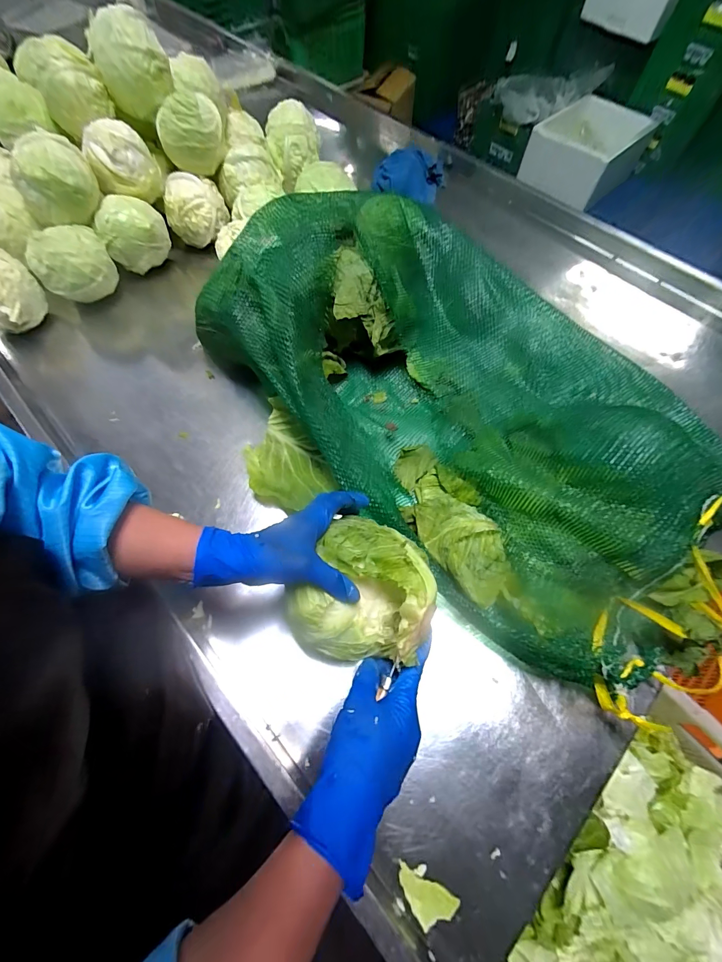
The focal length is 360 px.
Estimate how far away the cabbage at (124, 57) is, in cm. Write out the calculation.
Edges: (92, 17), (154, 124)
Real size: about 26.7 cm
Size in pixels = sqrt((154 - 92)^2 + (124 - 17)^2) = 124 px
Depth = focal length * real size / size in pixels = 360 * 26.7 / 124 = 77.5 cm
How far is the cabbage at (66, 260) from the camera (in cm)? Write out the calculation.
Edges: (26, 264), (115, 264)
Real size: about 16.8 cm
Size in pixels = 115 - 26 = 89 px
Depth = focal length * real size / size in pixels = 360 * 16.8 / 89 = 68.0 cm
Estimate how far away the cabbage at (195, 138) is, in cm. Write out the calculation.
Edges: (190, 90), (191, 174)
Real size: about 17.7 cm
Size in pixels = sqrt((191 - 190)^2 + (174 - 90)^2) = 84 px
Depth = focal length * real size / size in pixels = 360 * 17.7 / 84 = 75.9 cm
